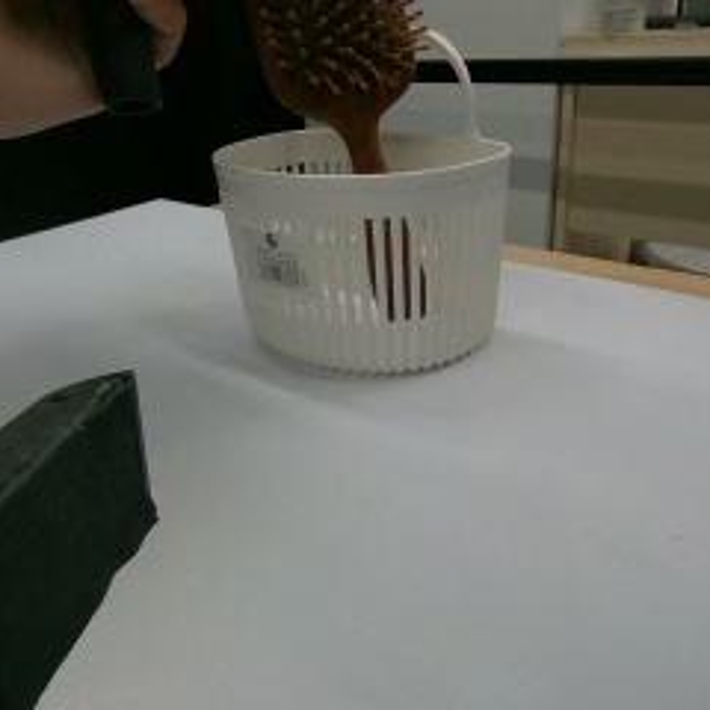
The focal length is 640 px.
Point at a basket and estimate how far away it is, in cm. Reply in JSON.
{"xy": [368, 249], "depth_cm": 29.1}
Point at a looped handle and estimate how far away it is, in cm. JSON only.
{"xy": [433, 36], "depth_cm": 33.9}
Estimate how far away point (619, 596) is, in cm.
19.8
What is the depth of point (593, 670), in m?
0.176
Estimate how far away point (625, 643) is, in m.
0.183
